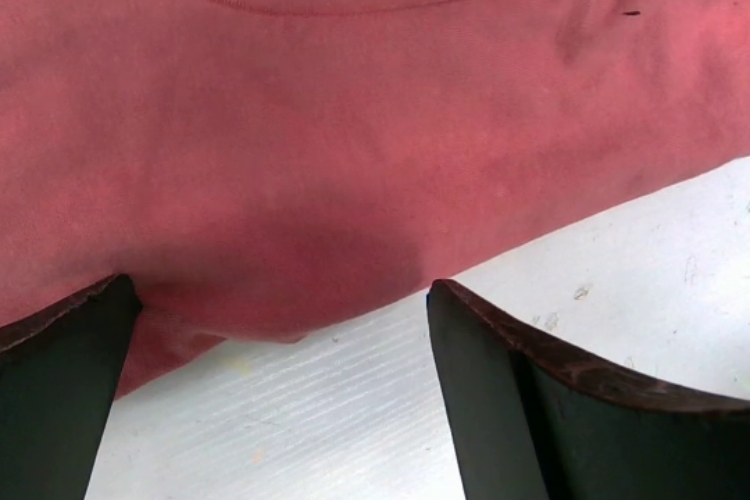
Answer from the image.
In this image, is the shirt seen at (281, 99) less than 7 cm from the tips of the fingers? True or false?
True.

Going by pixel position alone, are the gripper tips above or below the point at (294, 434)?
Above.

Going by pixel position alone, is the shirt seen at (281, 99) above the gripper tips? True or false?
True.

